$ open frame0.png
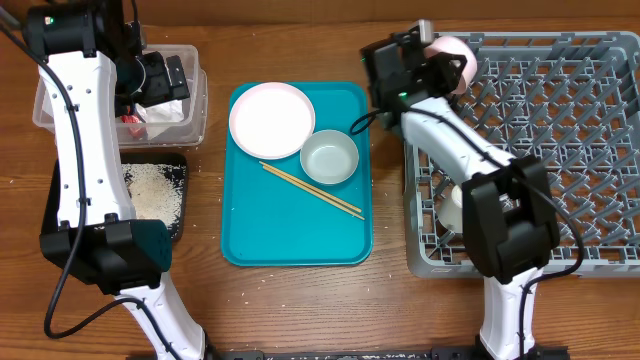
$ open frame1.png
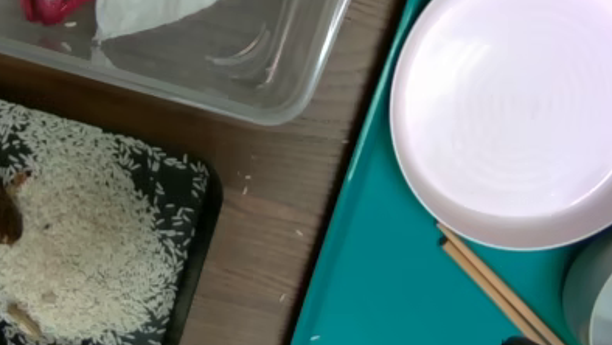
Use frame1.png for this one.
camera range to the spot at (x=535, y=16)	328 millimeters.
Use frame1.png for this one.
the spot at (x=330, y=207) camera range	340 millimeters.
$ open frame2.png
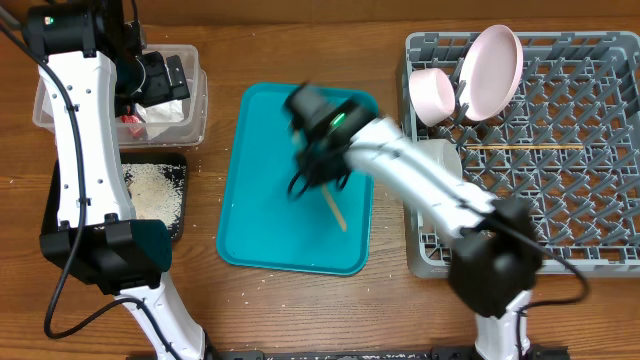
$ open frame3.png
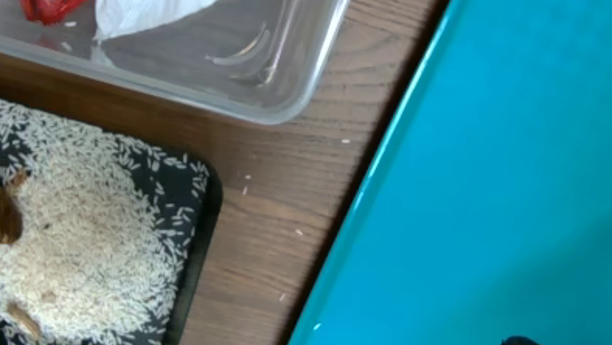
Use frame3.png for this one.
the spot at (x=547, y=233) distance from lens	362 millimeters.
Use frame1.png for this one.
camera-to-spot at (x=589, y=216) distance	350 millimeters.
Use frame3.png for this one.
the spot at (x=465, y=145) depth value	341 millimeters.
